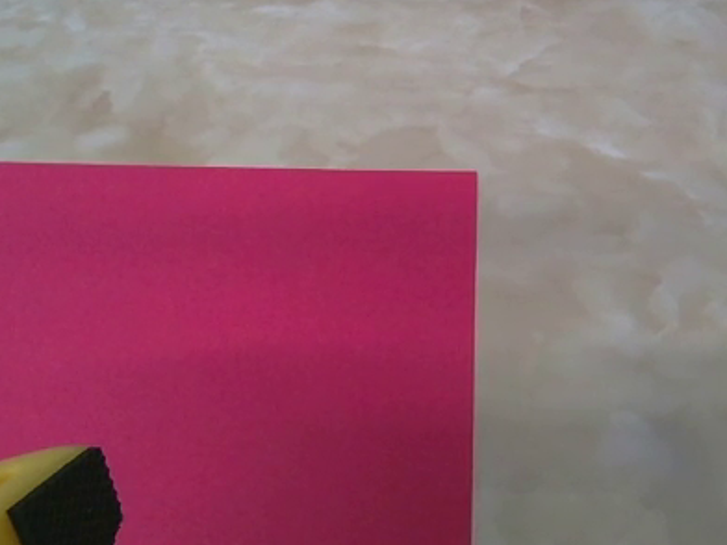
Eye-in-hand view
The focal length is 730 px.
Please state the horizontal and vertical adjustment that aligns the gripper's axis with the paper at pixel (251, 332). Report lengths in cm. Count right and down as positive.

-5.9, 4.7

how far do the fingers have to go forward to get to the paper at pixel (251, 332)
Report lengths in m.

0.099

